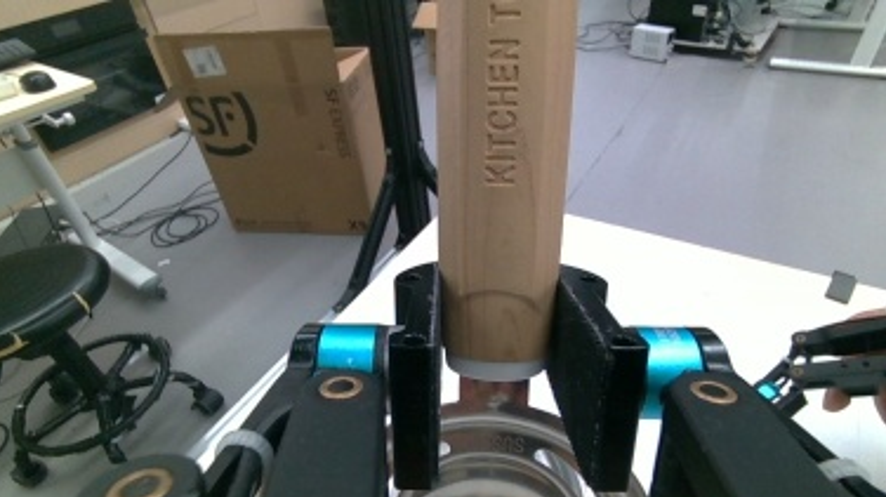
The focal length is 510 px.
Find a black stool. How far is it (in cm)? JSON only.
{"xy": [20, 300], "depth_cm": 89.6}
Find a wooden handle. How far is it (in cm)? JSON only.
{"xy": [505, 38], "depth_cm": 8.4}
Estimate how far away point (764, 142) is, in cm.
200.3
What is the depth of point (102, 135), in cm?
217.8
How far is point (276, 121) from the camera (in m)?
1.470
